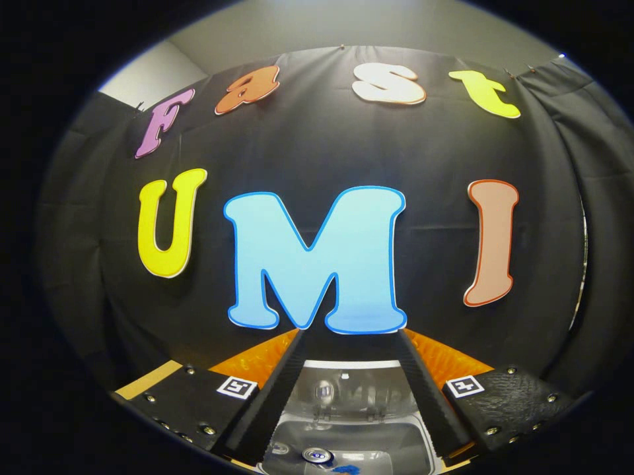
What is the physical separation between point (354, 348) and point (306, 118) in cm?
54.3

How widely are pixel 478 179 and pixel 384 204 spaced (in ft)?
0.69

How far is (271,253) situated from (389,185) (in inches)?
9.68

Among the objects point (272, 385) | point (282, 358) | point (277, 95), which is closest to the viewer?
point (272, 385)

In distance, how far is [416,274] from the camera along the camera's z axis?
1.064 feet

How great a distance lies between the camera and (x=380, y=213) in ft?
1.10

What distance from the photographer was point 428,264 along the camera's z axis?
321 mm

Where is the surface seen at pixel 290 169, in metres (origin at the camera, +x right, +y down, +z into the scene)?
(-0.053, -0.145, 0.379)

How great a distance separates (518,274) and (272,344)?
504mm

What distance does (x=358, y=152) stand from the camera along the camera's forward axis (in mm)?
356

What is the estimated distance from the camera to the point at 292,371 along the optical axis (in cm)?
10.2

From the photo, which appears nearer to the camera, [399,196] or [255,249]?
[399,196]

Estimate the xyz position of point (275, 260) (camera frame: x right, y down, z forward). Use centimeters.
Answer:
(-7.4, 4.6, 35.9)

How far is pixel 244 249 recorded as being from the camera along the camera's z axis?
375 millimetres

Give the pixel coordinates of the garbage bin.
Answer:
(415, 446)

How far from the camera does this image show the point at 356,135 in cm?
36.0

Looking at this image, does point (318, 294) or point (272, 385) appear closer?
point (272, 385)

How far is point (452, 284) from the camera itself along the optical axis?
31.6 cm
